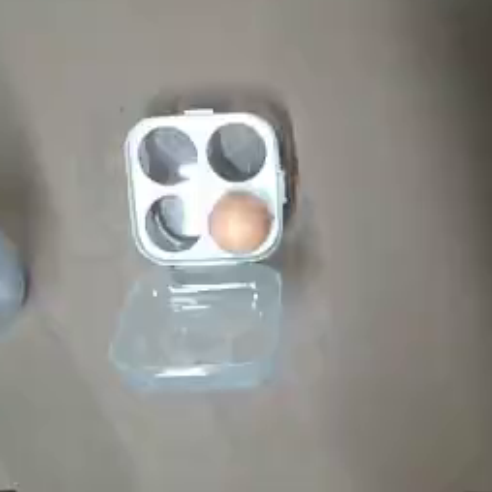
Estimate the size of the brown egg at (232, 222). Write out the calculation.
True span ≈ 4.1 cm
Edge pixels: (210, 222), (272, 222)
Apparent span = 272 - 210 = 62 px
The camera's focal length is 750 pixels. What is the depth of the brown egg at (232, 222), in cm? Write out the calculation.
Depth = focal length · true span / apparent span = 750 · 4.1 / 62 = 49.6 cm
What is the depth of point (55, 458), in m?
0.601
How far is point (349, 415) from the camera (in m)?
0.575
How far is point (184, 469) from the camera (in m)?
0.595
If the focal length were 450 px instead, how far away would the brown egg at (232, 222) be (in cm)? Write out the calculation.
Depth = focal length · true span / apparent span = 450 · 4.1 / 62 = 29.8 cm
